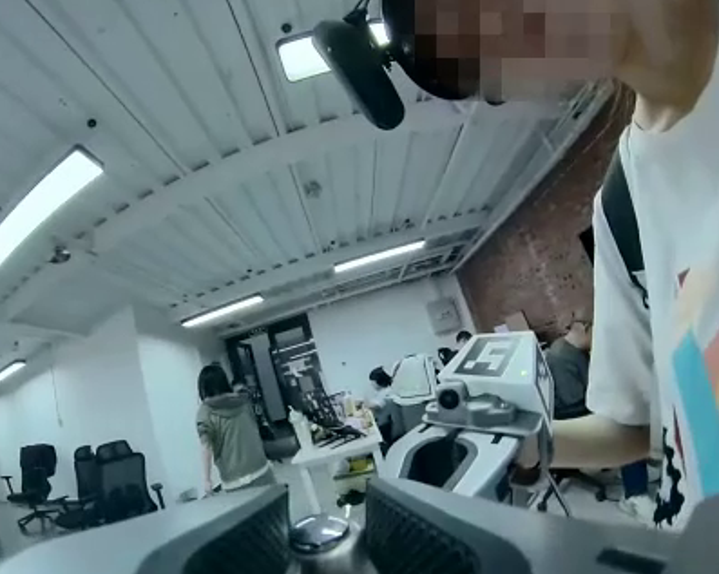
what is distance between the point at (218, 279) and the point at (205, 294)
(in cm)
37 centimeters

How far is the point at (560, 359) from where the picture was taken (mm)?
1558 millimeters

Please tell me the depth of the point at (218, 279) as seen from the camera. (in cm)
354 centimeters

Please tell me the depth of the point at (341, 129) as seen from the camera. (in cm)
195 centimeters

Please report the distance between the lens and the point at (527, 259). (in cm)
363 centimeters

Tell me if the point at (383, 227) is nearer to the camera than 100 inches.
no

